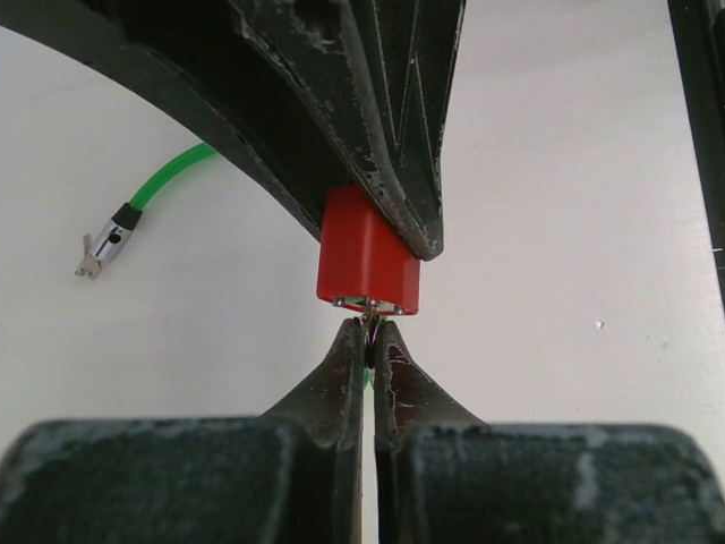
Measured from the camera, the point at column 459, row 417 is 8 centimeters away.
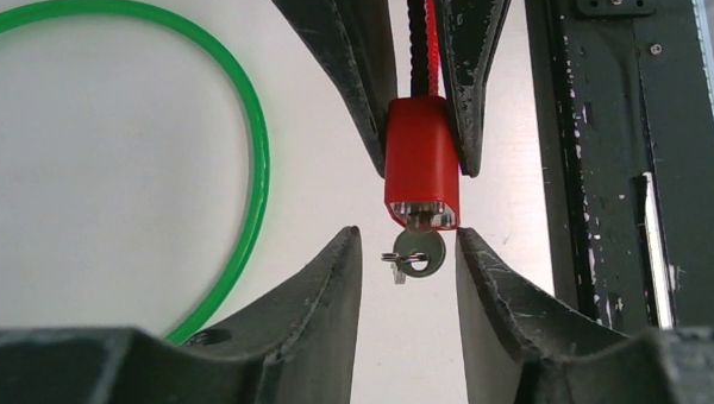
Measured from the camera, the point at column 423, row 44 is 15 centimeters away.
